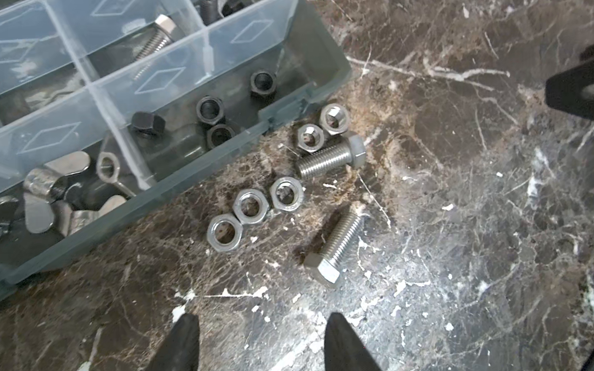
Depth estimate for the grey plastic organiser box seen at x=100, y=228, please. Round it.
Looks like 14 cm.
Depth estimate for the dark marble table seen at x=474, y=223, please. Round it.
Looks like 25 cm.
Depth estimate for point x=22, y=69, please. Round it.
Looks like 17 cm.
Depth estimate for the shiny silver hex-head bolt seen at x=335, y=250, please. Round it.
Looks like 20 cm.
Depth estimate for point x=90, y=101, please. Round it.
Looks like 15 cm.
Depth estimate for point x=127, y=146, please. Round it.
Looks like 15 cm.
